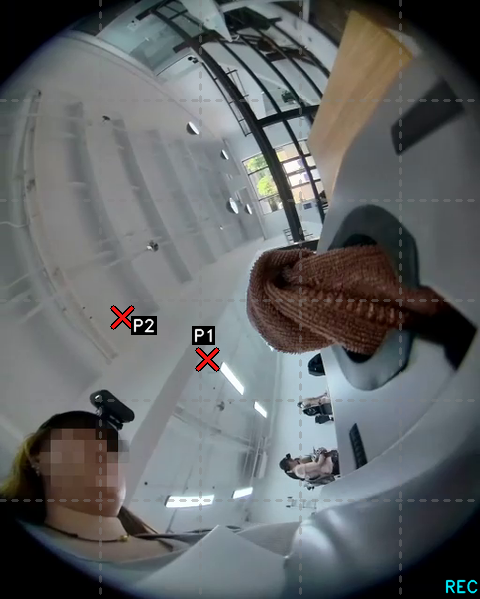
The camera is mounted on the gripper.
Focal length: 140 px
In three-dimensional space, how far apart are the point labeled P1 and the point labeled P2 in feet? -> 8.3
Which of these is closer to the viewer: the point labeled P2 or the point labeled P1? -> point labeled P2
